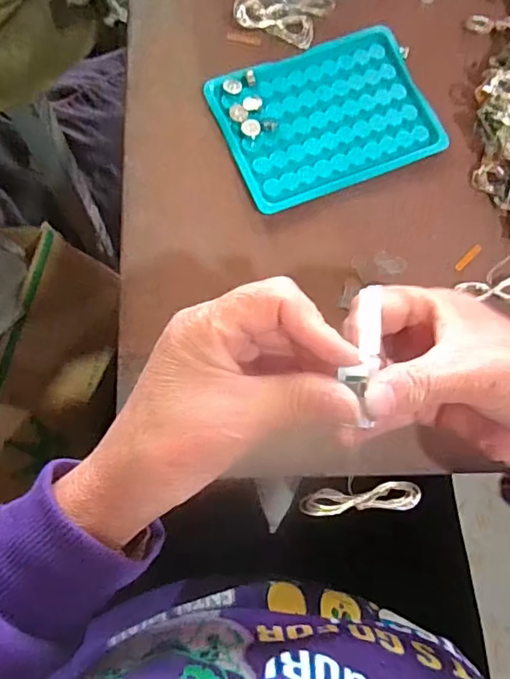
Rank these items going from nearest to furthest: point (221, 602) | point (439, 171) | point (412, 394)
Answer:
point (412, 394), point (221, 602), point (439, 171)

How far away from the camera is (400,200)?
347 millimetres

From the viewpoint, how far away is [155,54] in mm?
360

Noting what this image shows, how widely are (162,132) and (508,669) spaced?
109.2 cm

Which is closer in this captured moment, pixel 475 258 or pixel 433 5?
pixel 475 258

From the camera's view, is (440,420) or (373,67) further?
(373,67)

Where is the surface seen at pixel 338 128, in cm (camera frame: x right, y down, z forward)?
(5.3, -13.2, 35.4)

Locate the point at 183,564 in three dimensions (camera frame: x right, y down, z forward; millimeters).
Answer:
(-55, 173, 415)

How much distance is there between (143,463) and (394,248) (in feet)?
0.680

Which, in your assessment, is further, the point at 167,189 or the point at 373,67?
the point at 373,67

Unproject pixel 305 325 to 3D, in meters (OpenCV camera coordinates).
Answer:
(0.019, -0.005, 0.210)

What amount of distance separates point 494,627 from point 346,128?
0.992m

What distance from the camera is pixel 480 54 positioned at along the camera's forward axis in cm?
38.0

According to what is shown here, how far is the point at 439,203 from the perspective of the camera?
0.350m

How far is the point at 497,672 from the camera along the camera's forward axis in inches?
38.55

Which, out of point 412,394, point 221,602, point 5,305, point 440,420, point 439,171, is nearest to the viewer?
point 412,394

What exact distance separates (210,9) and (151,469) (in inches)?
12.25

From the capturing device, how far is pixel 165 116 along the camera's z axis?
345mm

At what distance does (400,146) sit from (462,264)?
0.085 m

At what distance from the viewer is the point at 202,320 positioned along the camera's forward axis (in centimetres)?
21.3

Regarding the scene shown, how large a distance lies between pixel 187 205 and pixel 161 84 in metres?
0.084

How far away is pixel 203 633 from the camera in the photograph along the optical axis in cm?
26.2

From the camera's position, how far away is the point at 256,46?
14.45 inches
